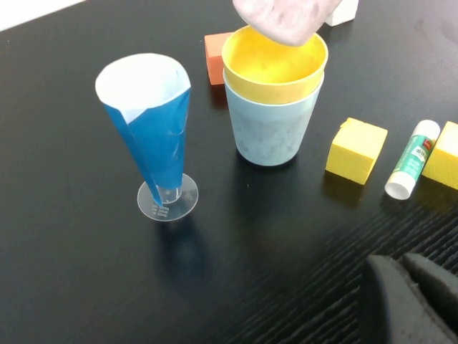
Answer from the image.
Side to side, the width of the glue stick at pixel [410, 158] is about 2.0 centimeters.
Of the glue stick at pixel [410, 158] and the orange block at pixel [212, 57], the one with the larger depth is the orange block.
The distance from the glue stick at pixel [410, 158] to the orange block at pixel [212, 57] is 20.9 centimeters.
